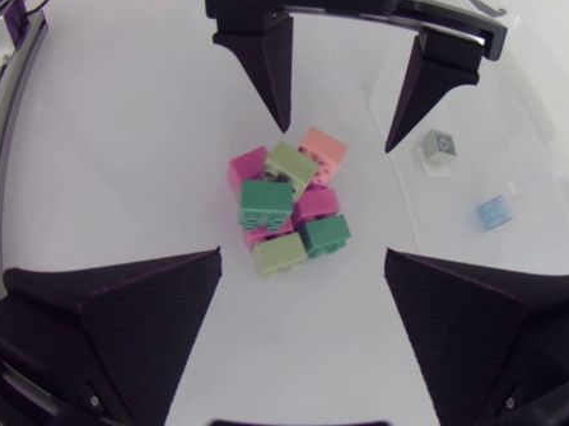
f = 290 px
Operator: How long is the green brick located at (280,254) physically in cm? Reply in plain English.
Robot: In real life, the green brick located at (280,254) is about 3.5 cm long.
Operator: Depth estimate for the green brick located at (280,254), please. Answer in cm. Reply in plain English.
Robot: The green brick located at (280,254) sits 19.2 cm from the camera.
